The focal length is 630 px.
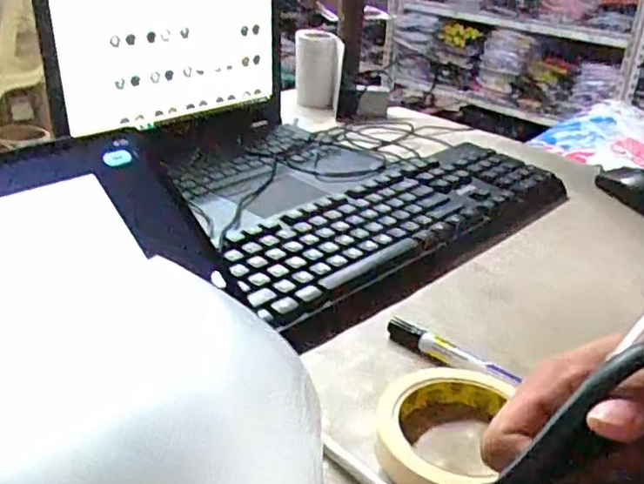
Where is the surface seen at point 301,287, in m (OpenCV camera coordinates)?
(-0.015, 0.035, 0.473)

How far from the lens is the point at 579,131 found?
1.134m

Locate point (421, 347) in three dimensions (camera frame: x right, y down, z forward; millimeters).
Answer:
(71, 75, 446)

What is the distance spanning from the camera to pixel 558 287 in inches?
21.23

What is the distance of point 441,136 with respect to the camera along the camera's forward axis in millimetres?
856

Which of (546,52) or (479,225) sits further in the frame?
(546,52)

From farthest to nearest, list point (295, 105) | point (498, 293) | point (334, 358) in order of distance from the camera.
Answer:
1. point (295, 105)
2. point (498, 293)
3. point (334, 358)

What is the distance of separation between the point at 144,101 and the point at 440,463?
0.518 m

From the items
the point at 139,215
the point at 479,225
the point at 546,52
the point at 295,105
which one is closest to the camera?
the point at 139,215

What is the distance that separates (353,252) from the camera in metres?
0.525

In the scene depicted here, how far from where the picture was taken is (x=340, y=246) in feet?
1.742

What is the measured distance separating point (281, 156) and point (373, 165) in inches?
4.35

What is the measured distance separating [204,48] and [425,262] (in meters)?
0.381

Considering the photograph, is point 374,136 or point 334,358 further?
point 374,136

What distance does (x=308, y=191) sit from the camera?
671mm

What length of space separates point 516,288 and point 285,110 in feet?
1.952

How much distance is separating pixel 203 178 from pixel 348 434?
385 mm

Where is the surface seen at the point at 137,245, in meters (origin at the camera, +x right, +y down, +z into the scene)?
(-0.110, 0.002, 0.375)

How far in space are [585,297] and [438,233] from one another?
0.135 metres

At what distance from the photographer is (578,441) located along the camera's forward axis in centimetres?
22.2

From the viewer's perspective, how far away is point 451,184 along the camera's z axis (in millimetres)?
659

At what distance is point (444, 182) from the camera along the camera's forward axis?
66.1cm

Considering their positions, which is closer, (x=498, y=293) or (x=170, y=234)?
(x=170, y=234)
